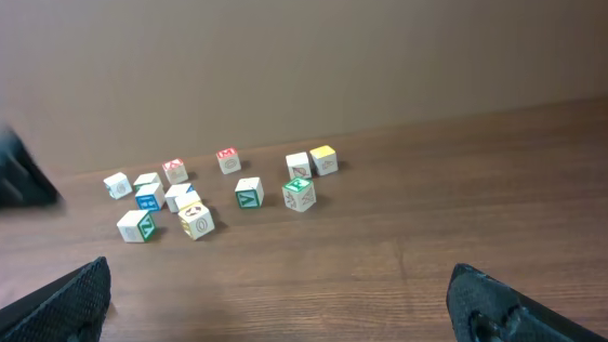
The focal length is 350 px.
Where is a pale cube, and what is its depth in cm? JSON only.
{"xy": [196, 219], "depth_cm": 41.9}
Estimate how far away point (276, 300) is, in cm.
32.2
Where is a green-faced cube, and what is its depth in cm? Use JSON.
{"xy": [139, 225], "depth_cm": 43.7}
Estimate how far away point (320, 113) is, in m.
0.611
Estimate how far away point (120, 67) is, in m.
0.600
